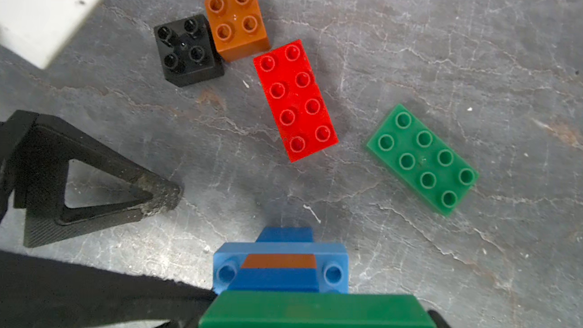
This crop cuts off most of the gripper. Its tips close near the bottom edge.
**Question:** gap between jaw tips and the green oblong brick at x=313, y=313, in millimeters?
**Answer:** 14

